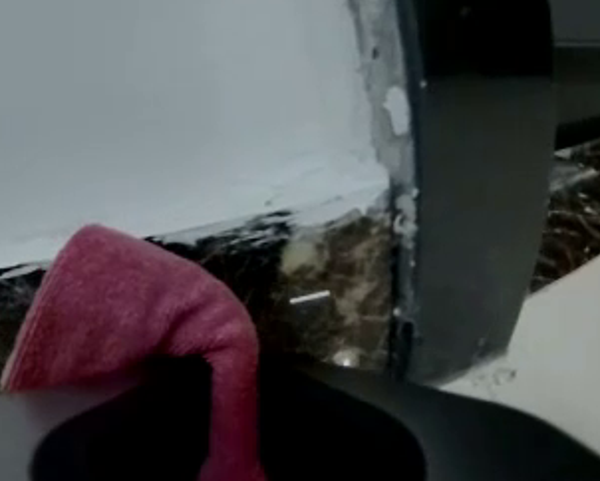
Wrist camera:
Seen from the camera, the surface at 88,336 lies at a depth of 84 mm.
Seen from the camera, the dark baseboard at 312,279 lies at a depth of 120 mm.
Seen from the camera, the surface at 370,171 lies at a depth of 113 mm.
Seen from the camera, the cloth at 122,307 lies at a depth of 88 mm.
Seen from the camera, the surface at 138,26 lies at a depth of 79 mm.
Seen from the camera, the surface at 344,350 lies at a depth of 140 mm.
